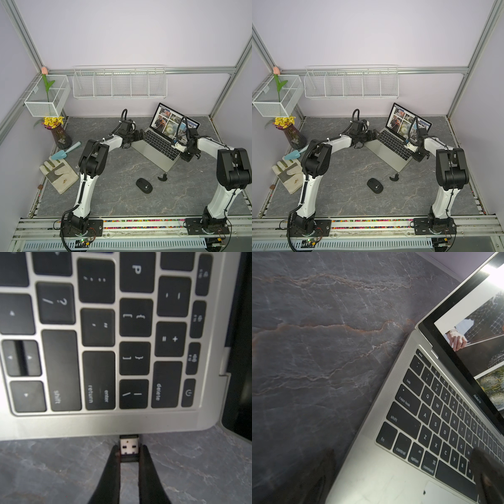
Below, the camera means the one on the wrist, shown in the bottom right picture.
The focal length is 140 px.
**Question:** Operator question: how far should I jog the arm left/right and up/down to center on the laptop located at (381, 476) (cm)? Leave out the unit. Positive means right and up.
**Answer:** [-1.4, -2.8]

